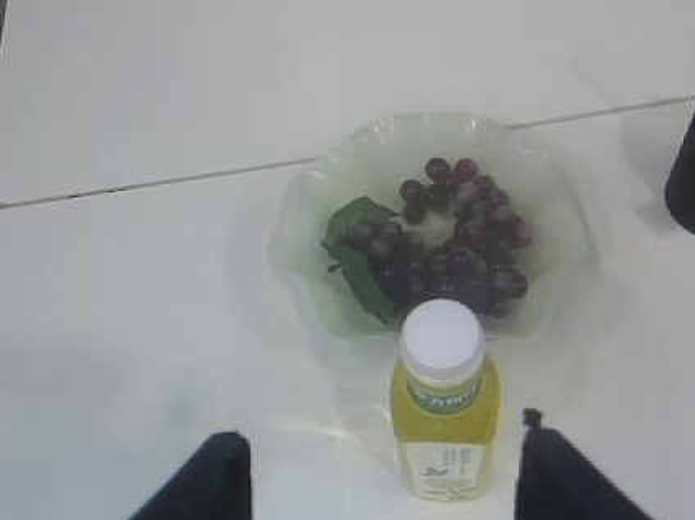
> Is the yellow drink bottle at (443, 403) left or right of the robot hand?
right
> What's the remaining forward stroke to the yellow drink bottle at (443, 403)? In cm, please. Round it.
around 26 centimeters
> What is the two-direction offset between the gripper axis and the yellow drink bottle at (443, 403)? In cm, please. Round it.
right by 3 centimeters and down by 14 centimeters
